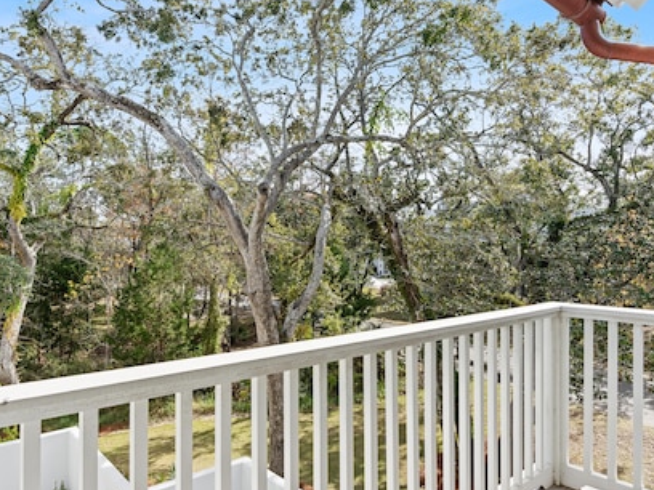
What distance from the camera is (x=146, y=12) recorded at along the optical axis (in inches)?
303

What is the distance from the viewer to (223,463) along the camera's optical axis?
1509 mm

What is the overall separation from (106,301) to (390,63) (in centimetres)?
759

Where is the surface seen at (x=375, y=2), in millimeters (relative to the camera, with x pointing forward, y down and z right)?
(7016, -3227, 650)

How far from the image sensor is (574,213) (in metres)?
6.90

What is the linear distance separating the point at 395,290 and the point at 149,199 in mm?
4948

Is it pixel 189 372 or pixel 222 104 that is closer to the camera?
pixel 189 372

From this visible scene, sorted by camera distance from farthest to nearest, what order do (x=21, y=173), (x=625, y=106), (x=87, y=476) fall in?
(x=21, y=173) > (x=625, y=106) > (x=87, y=476)

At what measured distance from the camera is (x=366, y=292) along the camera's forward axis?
975cm

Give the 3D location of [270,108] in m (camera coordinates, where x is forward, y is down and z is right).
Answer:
(8.01, -2.08, -0.86)

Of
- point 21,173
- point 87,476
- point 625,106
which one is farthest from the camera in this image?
point 21,173

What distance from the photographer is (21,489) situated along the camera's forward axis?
1123 mm

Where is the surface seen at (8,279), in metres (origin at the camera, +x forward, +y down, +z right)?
(9.40, 0.62, -5.67)

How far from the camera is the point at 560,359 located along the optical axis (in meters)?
2.80

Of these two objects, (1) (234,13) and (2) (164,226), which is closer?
(1) (234,13)

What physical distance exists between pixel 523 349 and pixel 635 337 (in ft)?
1.72

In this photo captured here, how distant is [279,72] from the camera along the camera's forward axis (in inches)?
308

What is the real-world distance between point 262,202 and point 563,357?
5.33 metres

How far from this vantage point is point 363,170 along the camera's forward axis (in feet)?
25.6

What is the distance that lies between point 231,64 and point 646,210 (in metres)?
5.97

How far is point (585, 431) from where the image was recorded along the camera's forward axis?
276cm

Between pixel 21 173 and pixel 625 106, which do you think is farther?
pixel 21 173

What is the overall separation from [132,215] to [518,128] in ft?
23.4
